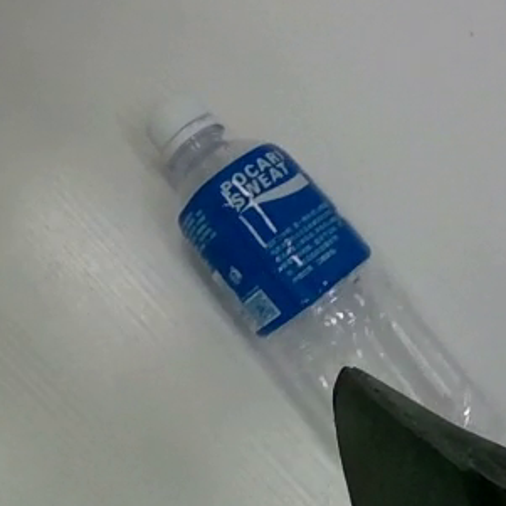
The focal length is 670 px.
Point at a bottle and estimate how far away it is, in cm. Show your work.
Position in the image: (300, 279)
Edge pixels: (246, 329), (363, 241)
Apparent size = sqrt((363 - 246)**2 + (329 - 241)**2) = 146 px
Real size ~ 6.3 cm
Distance from the camera = focal length * real size / apparent size = 670 * 6.3 / 146 = 28.9 cm
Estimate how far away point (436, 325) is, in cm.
33.3
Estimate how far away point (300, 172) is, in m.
0.292
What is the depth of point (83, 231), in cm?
33.8
